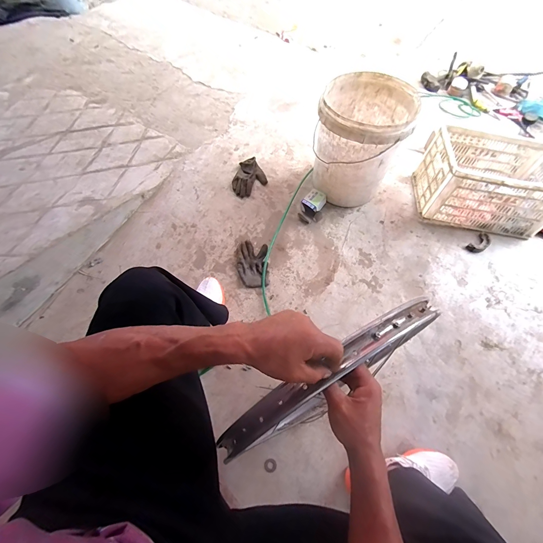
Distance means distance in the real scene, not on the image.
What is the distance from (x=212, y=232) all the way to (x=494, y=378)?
1023 millimetres

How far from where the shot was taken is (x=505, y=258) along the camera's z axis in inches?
41.16

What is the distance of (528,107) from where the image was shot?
5.385 ft

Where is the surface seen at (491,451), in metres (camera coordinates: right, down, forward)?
(0.584, 0.479, 0.781)

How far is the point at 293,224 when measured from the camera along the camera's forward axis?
44.21 inches

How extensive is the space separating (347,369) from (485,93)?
2099mm

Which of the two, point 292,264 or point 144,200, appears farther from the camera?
point 144,200

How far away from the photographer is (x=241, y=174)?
1235 millimetres

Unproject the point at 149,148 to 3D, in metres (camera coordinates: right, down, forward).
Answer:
(-0.545, -0.549, 1.313)

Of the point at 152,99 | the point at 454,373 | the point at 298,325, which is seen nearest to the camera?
the point at 298,325

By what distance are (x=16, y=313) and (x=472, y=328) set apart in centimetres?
142.2

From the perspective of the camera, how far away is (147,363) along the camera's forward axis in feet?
1.15

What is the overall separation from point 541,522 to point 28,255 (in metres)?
1.53

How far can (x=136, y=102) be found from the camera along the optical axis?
1496 mm

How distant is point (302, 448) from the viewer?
31.01 inches

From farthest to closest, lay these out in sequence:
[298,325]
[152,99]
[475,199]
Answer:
[152,99], [475,199], [298,325]

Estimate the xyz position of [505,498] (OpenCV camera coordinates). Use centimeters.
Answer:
(58.5, 56.9, 73.7)

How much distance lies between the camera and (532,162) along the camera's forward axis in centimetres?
112.3

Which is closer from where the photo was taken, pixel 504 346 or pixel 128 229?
pixel 504 346

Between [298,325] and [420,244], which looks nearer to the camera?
[298,325]

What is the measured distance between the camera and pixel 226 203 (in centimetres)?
117.5

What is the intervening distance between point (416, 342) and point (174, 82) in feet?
5.56

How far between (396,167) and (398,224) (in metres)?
0.34
